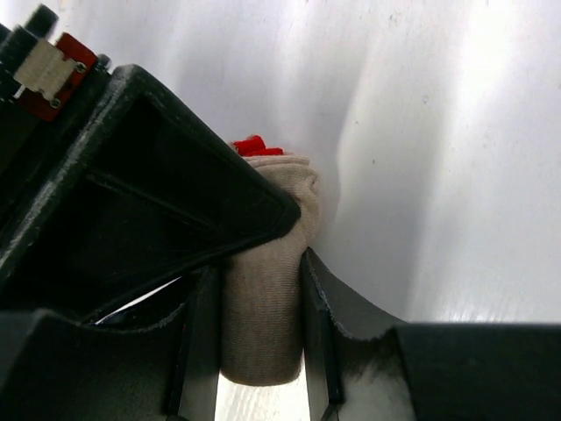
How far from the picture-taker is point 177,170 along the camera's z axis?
3.56 inches

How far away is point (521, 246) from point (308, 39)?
125 millimetres

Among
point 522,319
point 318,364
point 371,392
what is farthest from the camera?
point 522,319

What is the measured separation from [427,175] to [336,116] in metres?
0.047

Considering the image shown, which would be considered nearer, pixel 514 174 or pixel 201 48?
pixel 514 174

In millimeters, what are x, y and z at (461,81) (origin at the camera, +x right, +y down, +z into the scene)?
(72, -52, 135)

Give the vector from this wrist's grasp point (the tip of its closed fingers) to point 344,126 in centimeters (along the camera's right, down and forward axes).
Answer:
(3.4, -5.6, 0.2)

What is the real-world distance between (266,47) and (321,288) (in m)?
0.125

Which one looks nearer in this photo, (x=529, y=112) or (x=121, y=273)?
(x=121, y=273)

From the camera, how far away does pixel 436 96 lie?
0.138 metres

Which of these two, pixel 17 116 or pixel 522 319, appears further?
pixel 522 319

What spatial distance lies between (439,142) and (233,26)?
0.383 ft

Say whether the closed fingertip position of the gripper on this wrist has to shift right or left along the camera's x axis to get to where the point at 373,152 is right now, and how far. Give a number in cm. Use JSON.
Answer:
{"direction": "right", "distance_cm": 4.6}

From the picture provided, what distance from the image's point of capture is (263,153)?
0.432 ft

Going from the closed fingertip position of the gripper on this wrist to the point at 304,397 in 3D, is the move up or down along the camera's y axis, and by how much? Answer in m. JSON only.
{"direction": "down", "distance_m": 0.063}

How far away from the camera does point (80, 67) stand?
0.231 ft

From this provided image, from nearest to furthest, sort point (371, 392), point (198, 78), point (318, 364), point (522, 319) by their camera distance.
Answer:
point (371, 392) < point (318, 364) < point (522, 319) < point (198, 78)

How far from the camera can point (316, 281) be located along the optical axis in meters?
0.102

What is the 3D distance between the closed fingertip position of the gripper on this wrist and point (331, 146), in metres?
0.055

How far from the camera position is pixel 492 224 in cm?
12.8

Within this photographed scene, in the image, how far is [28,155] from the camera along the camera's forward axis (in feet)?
0.234

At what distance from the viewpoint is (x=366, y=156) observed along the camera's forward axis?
0.147 m

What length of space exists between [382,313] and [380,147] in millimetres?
84

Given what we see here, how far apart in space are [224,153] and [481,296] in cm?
10.8

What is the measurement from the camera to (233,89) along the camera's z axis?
172 mm

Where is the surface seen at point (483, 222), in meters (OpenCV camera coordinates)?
(0.078, 0.004, 0.129)

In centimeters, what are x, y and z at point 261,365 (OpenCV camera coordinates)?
(-0.6, 5.3, 12.0)
